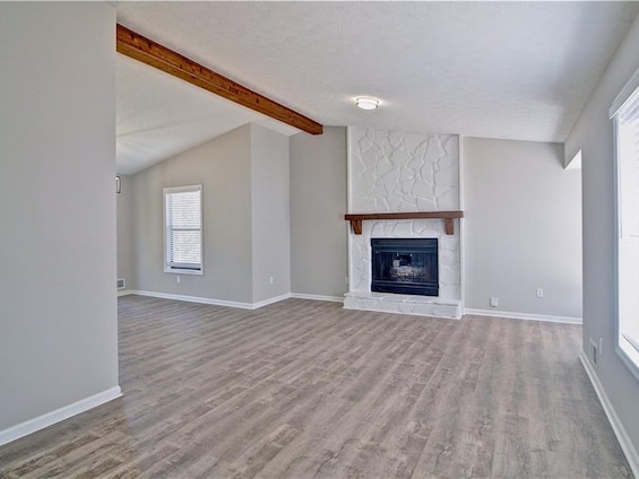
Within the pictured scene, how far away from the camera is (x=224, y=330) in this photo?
4.99m

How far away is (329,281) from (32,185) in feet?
16.5

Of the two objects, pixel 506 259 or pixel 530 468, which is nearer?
pixel 530 468

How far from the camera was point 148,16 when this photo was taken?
3032 mm

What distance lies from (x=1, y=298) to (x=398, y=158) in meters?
5.44

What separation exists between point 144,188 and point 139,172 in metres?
0.34

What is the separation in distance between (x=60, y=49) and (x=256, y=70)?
5.82ft

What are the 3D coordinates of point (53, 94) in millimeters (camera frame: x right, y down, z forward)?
(-1820, -995, 2634)

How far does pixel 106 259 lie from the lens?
300 centimetres

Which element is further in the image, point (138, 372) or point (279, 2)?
point (138, 372)

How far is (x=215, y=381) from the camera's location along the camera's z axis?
3331mm

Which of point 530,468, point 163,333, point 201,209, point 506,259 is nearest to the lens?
point 530,468

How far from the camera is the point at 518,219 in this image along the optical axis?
18.5 ft

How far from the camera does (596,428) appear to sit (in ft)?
8.42

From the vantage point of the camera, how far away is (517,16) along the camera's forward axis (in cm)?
224

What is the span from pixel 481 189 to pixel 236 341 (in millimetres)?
4083

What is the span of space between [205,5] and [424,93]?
86.9 inches

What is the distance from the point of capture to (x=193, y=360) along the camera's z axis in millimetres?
3856

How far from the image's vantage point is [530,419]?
8.83 ft

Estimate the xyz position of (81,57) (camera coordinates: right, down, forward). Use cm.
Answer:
(-172, -132, 280)

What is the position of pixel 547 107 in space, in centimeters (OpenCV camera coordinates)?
(215, -124, 377)

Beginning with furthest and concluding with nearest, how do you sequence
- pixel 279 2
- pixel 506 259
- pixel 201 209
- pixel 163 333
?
pixel 201 209, pixel 506 259, pixel 163 333, pixel 279 2

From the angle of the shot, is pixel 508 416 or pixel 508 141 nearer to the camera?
pixel 508 416
